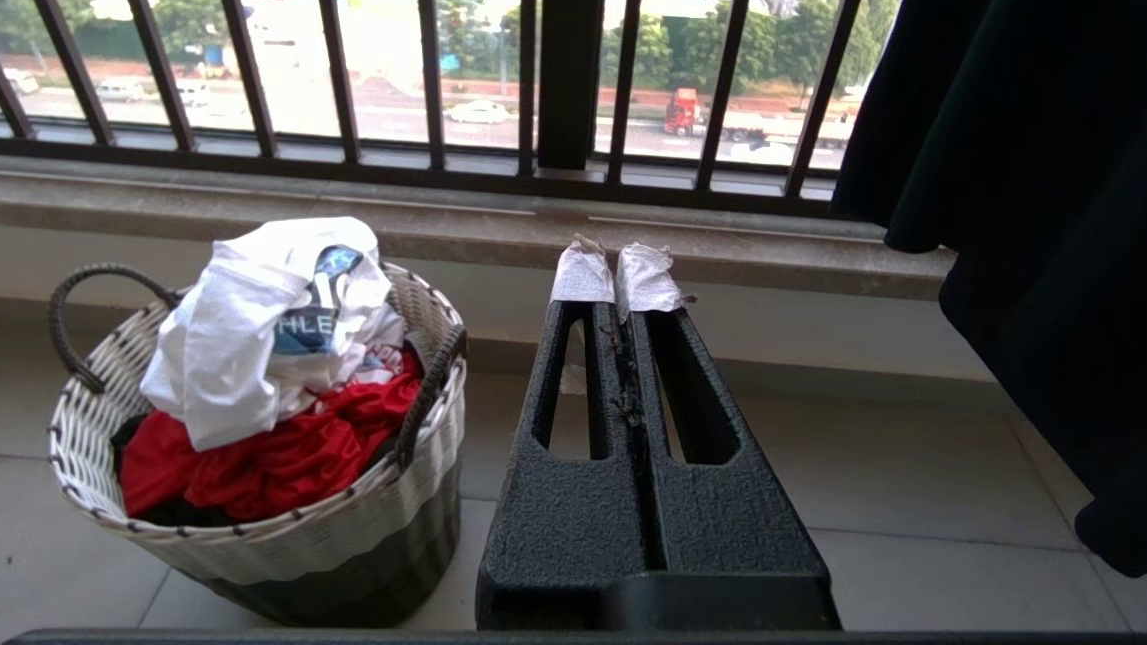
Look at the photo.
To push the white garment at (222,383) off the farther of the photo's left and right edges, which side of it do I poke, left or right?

Left.

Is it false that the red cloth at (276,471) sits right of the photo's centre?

Yes.

